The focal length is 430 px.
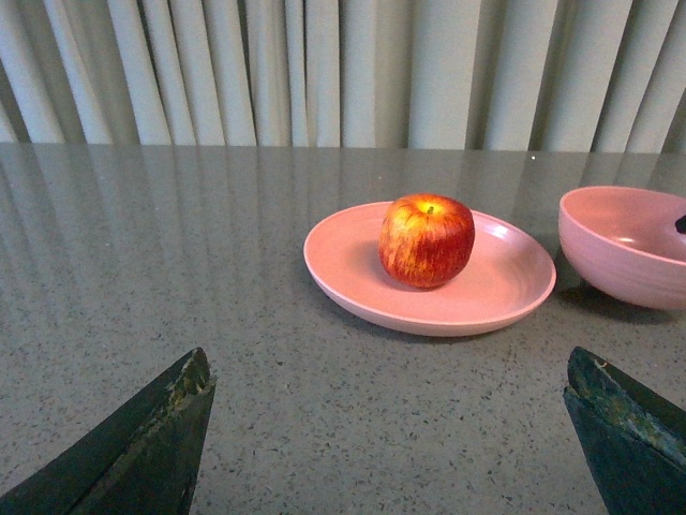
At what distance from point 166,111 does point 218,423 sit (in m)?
0.615

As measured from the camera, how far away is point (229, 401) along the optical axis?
235mm

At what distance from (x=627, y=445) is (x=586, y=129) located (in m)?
0.757

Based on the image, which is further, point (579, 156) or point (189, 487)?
point (579, 156)

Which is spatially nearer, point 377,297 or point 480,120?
point 377,297

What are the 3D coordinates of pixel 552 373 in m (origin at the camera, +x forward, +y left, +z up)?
(0.258, -0.128, -0.067)

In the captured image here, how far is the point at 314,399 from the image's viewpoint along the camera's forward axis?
0.779 ft

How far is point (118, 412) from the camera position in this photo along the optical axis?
76mm

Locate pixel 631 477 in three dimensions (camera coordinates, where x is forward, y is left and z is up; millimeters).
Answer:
(79, -54, -40)

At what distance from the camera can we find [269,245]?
15.90 inches

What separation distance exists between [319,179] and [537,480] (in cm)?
45.9

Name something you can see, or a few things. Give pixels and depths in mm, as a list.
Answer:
- plate (493, 302): 319 mm
- apple (426, 239): 293 mm

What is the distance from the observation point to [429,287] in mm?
318

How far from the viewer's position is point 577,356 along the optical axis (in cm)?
9.5

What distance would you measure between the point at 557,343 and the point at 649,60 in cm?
59.5

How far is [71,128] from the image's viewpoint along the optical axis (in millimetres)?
716

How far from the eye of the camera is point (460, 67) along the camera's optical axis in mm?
649

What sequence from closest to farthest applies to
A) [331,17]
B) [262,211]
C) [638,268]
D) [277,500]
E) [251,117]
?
1. [277,500]
2. [638,268]
3. [262,211]
4. [331,17]
5. [251,117]
